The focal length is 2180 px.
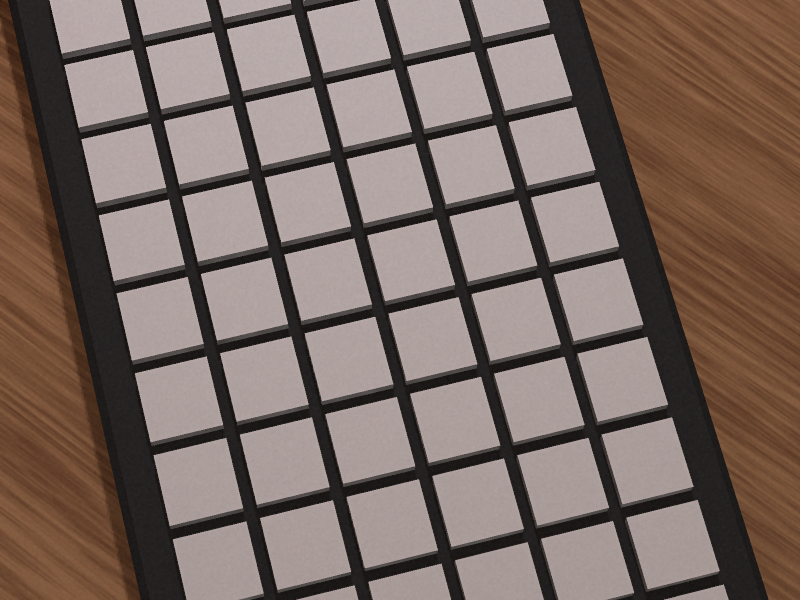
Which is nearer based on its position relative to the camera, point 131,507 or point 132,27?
point 131,507

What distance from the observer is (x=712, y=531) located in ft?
1.54

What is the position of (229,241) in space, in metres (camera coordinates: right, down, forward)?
(-0.038, -0.013, 0.485)

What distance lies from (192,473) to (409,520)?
4.8cm

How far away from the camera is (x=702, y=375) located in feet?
1.62

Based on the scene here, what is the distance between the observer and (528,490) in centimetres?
46.8

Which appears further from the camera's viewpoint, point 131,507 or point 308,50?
point 308,50

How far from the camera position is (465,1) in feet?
1.67

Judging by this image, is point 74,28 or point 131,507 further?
point 74,28

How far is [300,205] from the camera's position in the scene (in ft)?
1.60

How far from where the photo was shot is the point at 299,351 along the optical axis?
1.575 ft

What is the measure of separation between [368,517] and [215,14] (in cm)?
12.5

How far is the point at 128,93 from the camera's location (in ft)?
1.63

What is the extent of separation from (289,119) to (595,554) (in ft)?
0.40

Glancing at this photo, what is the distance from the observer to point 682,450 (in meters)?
0.47

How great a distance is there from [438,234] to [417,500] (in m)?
0.06

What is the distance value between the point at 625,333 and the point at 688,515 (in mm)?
44

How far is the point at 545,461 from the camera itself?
18.51 inches

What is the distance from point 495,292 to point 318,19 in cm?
7.8

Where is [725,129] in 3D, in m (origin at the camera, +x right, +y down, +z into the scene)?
(0.077, -0.040, 0.516)

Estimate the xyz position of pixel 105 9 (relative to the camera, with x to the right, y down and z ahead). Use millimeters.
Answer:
(-68, -67, 503)
